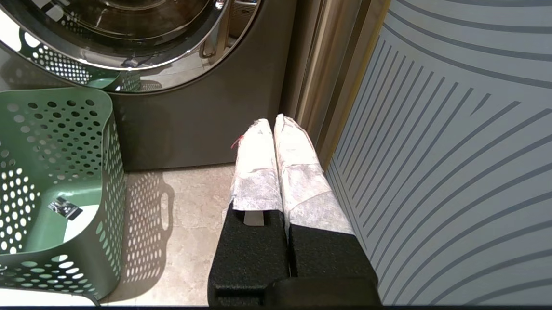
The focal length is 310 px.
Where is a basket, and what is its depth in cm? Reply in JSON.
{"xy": [57, 125], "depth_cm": 70.8}
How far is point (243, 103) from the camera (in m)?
0.76
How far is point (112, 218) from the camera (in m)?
0.61
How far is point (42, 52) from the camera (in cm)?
58.9
